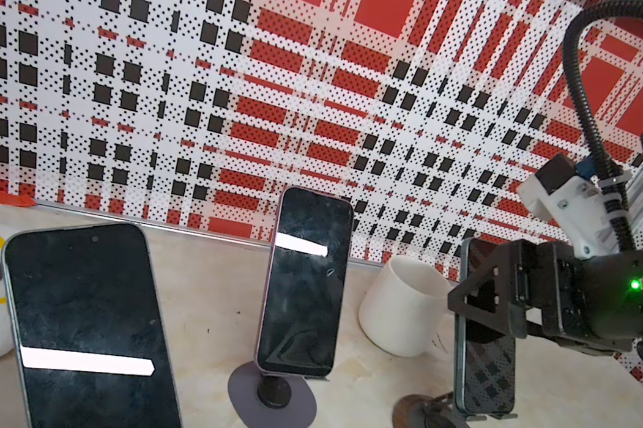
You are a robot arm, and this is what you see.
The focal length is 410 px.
- I'm curious, is the white mug wider than 100mm? Yes or no?
= No
- Which horizontal direction must the big phone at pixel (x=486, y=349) itself travel to be centred in the picture?
= left
- With respect to the white mug at pixel (x=405, y=303), what is the relative position of the big phone at pixel (x=486, y=349) along the camera's left/right, up/down and forward/back axes? Measure in millimeters. Use signs: + is right and down and forward.
= +55, +29, -80
